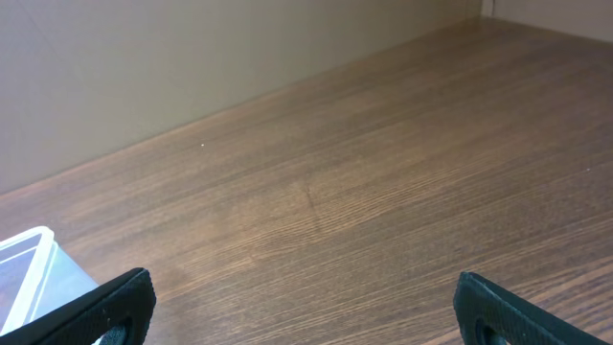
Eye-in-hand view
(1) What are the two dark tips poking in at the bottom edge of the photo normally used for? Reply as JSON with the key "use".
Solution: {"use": "gripping and holding objects"}
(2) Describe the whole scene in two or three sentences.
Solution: A mostly bare brown wood-look floor stretches back to plain, pale greyish walls. A white, rimmed object that looks like a bin or container is partly visible at the lower left. Two black gripper fingers reach in from the bottom edge.
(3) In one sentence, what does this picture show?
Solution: It shows a largely empty brown wood-look floor beside plain walls, with part of a white container-like object at the lower left and two black gripper fingers at the bottom.
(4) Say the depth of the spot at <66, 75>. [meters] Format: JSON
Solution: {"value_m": 0.508}
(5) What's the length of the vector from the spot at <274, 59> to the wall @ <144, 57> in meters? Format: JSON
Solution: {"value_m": 0.226}
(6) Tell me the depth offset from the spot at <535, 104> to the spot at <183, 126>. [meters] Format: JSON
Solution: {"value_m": 0.220}
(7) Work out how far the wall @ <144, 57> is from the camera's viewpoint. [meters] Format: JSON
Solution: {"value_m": 0.526}
